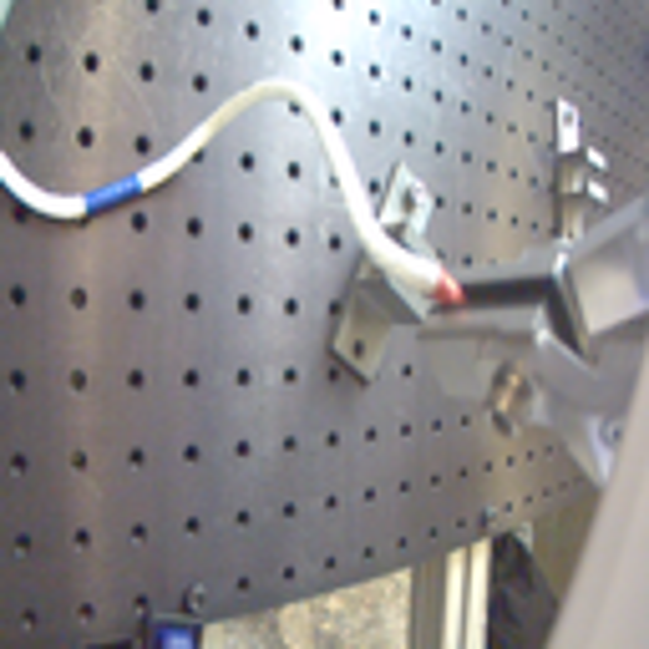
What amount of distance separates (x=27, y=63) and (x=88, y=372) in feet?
0.328

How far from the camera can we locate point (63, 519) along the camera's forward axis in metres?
0.197

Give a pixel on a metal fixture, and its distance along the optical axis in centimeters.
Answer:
[382,321], 28.3 centimeters

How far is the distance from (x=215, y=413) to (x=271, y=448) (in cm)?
3.2

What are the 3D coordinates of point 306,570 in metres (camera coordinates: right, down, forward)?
(-0.012, 0.093, 0.263)

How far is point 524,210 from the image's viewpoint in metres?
0.359

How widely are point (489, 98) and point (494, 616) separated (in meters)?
1.075

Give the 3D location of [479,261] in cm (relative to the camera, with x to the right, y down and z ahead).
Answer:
(9.6, -3.2, 33.1)

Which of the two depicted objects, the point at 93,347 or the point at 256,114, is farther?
the point at 256,114

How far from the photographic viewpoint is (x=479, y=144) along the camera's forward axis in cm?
33.2

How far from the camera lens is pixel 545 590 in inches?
44.53

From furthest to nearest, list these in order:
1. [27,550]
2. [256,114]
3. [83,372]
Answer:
1. [256,114]
2. [83,372]
3. [27,550]

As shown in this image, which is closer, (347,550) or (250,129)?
(250,129)

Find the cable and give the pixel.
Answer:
(281,88)

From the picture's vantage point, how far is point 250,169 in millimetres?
249

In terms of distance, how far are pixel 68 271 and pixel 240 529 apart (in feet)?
0.387

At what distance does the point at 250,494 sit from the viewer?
24.5cm

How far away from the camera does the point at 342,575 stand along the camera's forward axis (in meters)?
0.275

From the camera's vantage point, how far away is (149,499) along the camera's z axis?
218 mm
